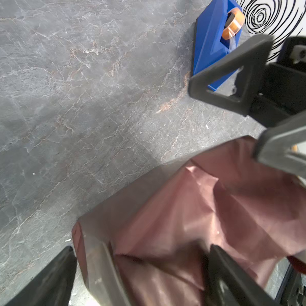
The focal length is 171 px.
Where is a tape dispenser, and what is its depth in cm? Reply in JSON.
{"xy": [211, 45], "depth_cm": 29.6}
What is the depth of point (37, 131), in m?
0.18
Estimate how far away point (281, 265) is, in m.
0.34
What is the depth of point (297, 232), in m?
0.09
